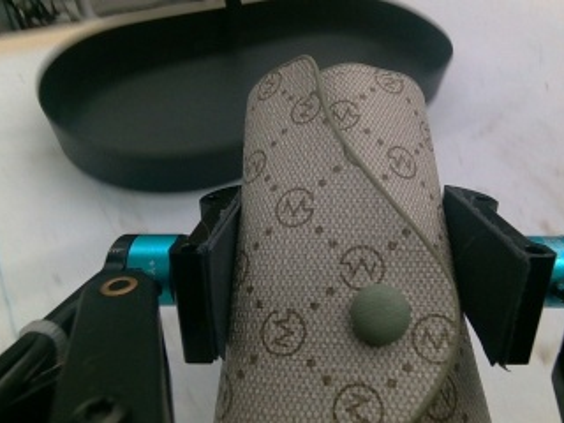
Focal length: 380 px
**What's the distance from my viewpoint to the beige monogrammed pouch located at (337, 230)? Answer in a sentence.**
The beige monogrammed pouch located at (337, 230) sits about 8.5 centimetres away.

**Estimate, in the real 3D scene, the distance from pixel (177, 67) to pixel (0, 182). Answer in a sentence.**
It's about 14.2 centimetres.

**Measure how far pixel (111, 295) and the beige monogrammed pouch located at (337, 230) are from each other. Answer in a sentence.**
The distance is about 4.6 centimetres.

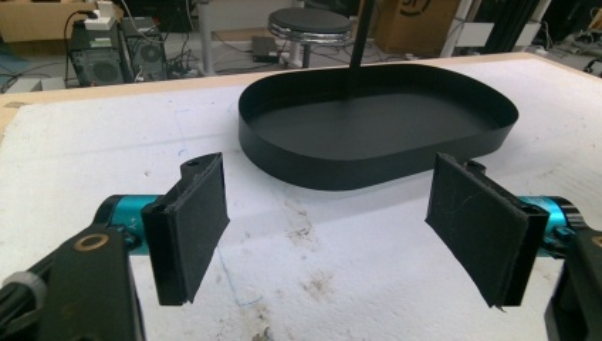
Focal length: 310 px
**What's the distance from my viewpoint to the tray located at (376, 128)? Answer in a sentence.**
The tray located at (376, 128) sits about 31.6 centimetres away.

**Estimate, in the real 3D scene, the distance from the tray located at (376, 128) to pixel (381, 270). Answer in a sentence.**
It's about 16.8 centimetres.

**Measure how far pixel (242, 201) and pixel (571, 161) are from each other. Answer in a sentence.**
The distance is about 32.7 centimetres.

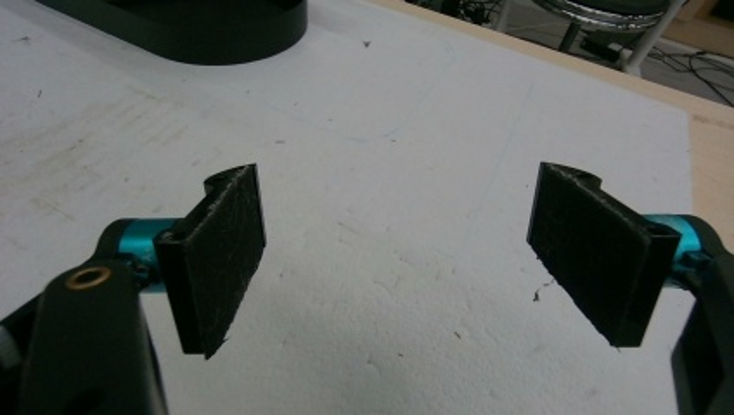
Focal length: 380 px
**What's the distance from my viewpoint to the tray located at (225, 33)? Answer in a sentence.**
The tray located at (225, 33) sits about 27.6 centimetres away.

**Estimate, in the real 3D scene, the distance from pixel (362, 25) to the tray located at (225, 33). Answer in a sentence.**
It's about 13.6 centimetres.

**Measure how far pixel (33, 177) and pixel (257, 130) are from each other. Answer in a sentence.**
The distance is about 12.4 centimetres.

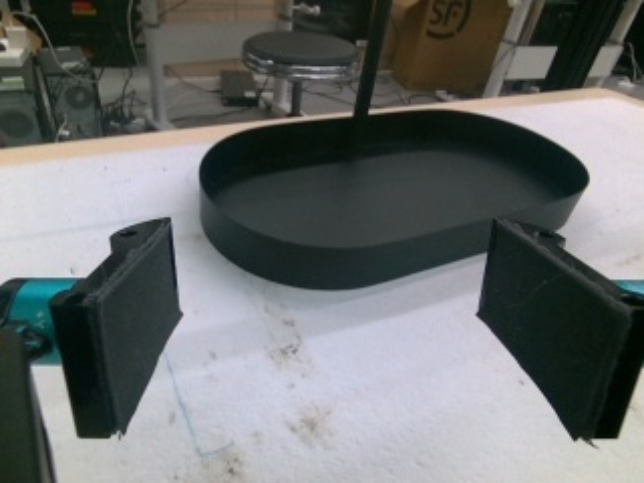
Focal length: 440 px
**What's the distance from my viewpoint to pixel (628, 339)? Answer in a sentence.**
Pixel (628, 339) sits about 6.8 centimetres away.

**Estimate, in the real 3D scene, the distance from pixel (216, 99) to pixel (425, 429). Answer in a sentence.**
It's about 218.2 centimetres.

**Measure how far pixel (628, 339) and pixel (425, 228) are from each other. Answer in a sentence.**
The distance is about 23.7 centimetres.

